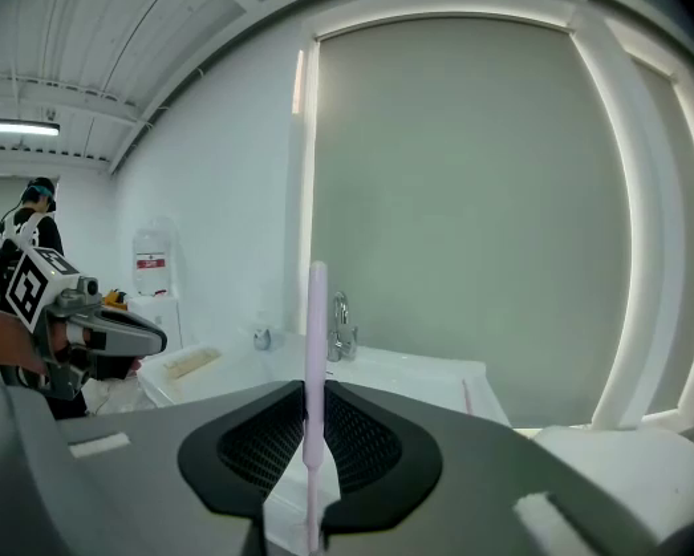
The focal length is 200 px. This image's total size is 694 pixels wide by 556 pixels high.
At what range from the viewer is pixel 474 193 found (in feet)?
2.190

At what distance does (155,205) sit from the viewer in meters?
1.201

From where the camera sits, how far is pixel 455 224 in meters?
0.699

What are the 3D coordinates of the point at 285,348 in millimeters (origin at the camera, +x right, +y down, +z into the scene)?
(-231, 272, 717)

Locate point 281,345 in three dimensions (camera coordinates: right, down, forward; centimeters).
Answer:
(-25.1, 26.7, 73.0)

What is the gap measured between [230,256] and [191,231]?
431 mm

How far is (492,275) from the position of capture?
2.188ft

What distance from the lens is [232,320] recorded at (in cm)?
89.6

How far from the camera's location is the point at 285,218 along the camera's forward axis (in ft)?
2.499

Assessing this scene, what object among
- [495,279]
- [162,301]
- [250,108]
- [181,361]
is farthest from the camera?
[162,301]

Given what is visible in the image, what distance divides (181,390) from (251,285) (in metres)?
0.524

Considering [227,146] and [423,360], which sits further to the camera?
[227,146]

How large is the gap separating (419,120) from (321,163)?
1.533 ft

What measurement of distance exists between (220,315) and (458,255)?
1.138m

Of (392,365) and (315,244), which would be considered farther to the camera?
(315,244)

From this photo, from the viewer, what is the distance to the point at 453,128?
663 millimetres

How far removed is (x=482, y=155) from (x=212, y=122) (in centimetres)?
145.1

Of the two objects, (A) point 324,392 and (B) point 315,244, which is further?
(B) point 315,244

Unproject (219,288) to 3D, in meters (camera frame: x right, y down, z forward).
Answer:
(-0.662, 0.052, 0.917)

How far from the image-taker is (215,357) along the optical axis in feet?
1.913

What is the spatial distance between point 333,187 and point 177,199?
44.85 inches

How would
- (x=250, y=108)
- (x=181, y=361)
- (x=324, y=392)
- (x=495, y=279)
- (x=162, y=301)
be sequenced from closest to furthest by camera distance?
(x=324, y=392) < (x=181, y=361) < (x=495, y=279) < (x=250, y=108) < (x=162, y=301)

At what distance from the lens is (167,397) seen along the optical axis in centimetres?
32.1
